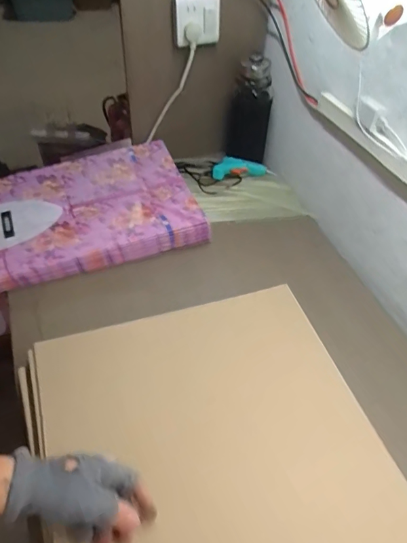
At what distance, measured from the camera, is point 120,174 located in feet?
2.943

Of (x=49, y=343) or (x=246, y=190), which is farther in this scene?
(x=246, y=190)

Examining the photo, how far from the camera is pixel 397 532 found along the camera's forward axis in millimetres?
541

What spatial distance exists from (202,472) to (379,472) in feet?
0.773

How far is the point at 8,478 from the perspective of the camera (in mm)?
394

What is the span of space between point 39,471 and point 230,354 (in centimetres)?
31.1

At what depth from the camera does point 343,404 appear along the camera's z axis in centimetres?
61.2

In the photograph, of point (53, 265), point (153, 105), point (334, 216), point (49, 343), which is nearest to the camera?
point (49, 343)

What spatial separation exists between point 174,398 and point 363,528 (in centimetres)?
29.3

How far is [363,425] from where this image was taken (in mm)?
599

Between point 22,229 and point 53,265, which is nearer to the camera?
point 53,265

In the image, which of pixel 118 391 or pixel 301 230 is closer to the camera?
pixel 118 391

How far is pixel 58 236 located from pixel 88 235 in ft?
0.183

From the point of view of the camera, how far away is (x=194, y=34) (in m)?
0.828

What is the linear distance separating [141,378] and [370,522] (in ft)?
1.151

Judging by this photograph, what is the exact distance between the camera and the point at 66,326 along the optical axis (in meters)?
0.728

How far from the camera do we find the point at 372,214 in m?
0.740

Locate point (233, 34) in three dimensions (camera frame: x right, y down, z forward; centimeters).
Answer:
(5.8, -46.8, 86.0)

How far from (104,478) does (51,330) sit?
0.337 metres

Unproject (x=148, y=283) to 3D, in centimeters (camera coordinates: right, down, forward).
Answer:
(-10.0, 2.2, 80.3)

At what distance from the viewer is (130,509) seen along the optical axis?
451mm

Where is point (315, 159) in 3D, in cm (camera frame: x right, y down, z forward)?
(22.4, -22.4, 86.9)

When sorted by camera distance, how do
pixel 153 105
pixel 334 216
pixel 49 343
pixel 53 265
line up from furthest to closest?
1. pixel 153 105
2. pixel 334 216
3. pixel 53 265
4. pixel 49 343
